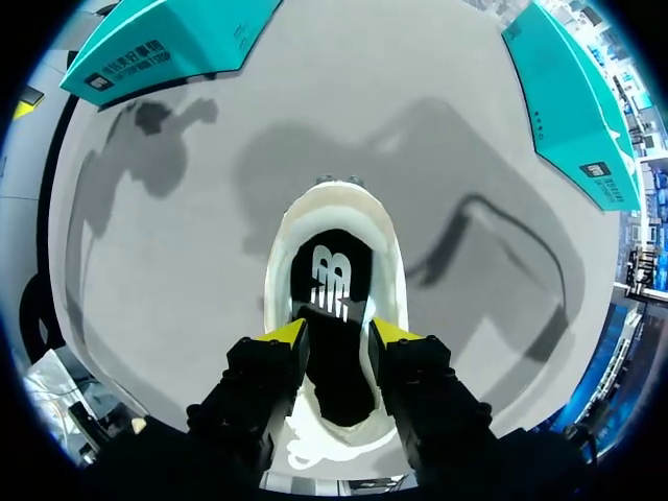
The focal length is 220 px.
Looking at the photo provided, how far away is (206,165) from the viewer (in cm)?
19.2

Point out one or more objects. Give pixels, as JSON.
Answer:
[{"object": "black insole", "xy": [332, 252]}]

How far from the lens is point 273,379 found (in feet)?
0.217

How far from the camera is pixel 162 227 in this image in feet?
0.629

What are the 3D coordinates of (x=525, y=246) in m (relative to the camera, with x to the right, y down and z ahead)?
(0.239, 0.008, 0.210)

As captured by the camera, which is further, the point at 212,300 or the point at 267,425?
the point at 212,300

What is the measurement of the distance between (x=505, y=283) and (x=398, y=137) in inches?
8.35

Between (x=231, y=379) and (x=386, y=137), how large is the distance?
0.222m

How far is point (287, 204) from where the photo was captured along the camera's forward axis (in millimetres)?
197

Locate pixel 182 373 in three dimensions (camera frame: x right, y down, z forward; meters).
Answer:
(-0.208, 0.176, 0.199)

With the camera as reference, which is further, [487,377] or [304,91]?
[487,377]

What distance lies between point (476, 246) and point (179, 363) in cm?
38.8

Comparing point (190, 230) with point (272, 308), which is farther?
point (190, 230)

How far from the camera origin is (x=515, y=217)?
208 millimetres

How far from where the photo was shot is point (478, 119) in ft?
0.659

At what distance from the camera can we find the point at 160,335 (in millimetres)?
196

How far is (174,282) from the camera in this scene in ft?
0.640

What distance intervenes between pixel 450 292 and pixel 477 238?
66 millimetres
